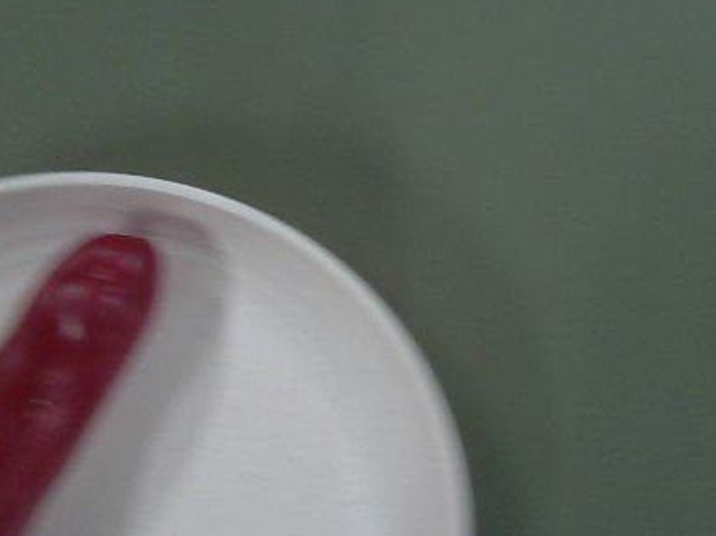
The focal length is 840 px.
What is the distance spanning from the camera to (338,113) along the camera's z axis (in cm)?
22.5

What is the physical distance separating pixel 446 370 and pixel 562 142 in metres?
0.070

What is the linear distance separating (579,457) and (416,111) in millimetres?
105

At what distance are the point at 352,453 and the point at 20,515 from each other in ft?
0.271

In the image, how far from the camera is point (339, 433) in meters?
0.226

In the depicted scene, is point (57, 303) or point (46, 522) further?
point (46, 522)

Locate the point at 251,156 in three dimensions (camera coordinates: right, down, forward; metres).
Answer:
(-0.028, -0.030, 0.227)

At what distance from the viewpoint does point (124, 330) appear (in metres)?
0.213

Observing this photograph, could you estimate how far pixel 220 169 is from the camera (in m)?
0.227

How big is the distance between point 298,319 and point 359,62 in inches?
2.78

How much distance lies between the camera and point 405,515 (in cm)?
22.0

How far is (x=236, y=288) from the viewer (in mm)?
224

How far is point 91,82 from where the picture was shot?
227 mm

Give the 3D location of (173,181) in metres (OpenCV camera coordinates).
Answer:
(-0.046, -0.021, 0.211)

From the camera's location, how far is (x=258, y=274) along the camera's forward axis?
8.70 inches

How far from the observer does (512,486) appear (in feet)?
0.757

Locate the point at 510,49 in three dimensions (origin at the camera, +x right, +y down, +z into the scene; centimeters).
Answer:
(4.1, -5.9, 22.3)

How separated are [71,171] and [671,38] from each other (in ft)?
0.541

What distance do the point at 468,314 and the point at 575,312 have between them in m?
0.029
